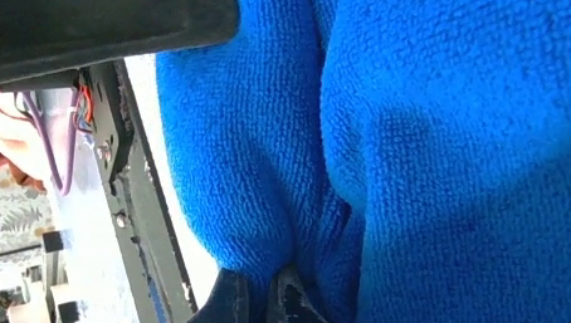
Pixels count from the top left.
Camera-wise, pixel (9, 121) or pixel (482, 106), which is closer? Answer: Pixel (482, 106)
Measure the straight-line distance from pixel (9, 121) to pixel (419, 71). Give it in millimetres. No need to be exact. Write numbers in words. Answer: Seven hundred fifty-seven millimetres
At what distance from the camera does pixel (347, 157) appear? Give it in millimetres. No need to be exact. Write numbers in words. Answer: One hundred fifteen millimetres
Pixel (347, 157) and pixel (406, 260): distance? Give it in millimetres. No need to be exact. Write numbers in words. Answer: Twenty-five millimetres
